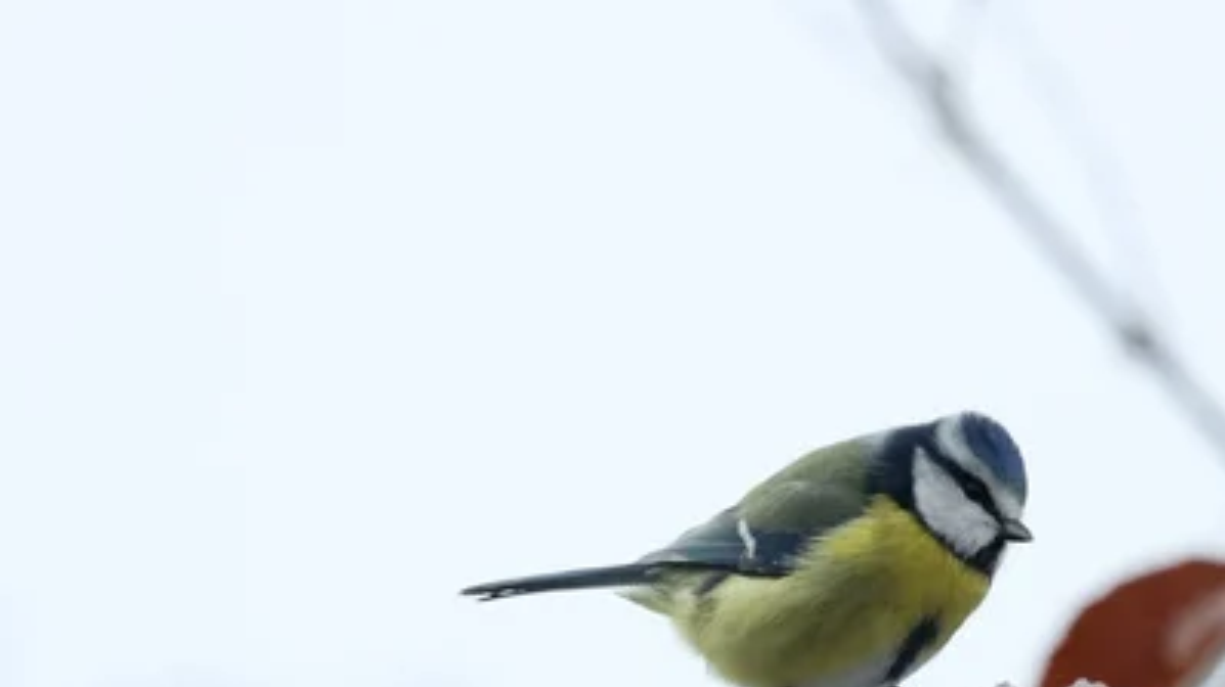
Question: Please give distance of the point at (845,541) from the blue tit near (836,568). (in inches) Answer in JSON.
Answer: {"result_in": 0.3}

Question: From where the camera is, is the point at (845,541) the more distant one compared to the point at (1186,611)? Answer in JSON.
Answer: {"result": true}

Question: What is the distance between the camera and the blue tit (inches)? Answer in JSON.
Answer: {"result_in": 27.4}

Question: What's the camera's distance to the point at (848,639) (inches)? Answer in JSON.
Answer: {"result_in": 27.2}

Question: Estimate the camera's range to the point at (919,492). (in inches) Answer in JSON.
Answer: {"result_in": 28.2}

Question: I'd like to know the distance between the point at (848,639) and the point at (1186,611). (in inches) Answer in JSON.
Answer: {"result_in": 4.8}

